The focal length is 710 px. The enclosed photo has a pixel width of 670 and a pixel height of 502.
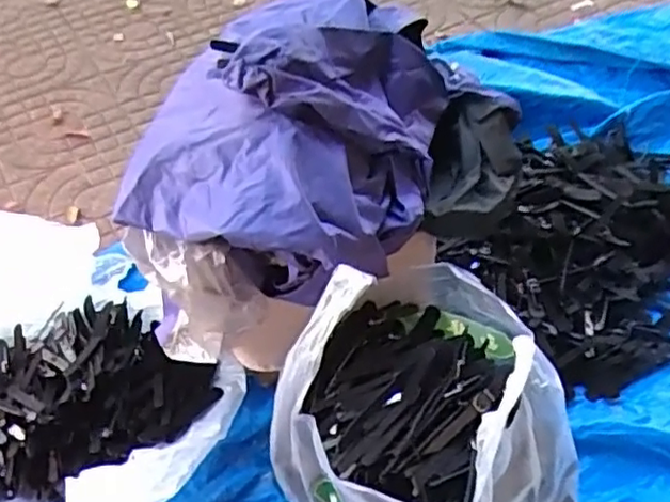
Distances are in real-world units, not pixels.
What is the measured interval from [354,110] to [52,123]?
2.743ft

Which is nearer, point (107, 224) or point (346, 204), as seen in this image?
point (346, 204)

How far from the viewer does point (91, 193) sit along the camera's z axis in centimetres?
119.6

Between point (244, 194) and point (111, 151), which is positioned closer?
point (244, 194)

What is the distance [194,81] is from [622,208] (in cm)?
63.1

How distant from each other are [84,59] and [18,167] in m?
0.364

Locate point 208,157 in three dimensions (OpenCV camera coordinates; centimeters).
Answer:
(-11.9, -8.8, 65.7)

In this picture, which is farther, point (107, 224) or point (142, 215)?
point (107, 224)

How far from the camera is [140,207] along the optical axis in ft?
2.191

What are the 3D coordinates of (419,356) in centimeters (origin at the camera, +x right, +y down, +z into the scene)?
(8.6, 10.7, 72.8)

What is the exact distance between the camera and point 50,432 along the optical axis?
0.790 metres

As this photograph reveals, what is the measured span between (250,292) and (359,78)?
0.259 metres

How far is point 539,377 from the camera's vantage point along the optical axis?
2.072 feet

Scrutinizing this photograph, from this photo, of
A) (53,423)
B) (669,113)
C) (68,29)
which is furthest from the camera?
(68,29)

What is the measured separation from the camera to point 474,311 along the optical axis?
2.514 feet

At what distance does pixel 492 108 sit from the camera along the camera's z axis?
32.00 inches

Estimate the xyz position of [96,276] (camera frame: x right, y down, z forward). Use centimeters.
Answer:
(-32.3, 3.4, 94.3)

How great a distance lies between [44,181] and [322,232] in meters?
0.789

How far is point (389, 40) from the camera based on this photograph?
761 millimetres

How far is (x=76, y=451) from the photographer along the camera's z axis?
2.653 ft

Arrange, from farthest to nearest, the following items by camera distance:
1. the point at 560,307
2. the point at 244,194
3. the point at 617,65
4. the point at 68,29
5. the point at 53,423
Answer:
1. the point at 68,29
2. the point at 617,65
3. the point at 560,307
4. the point at 53,423
5. the point at 244,194

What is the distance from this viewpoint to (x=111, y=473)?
2.465 feet

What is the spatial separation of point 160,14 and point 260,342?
111.1cm
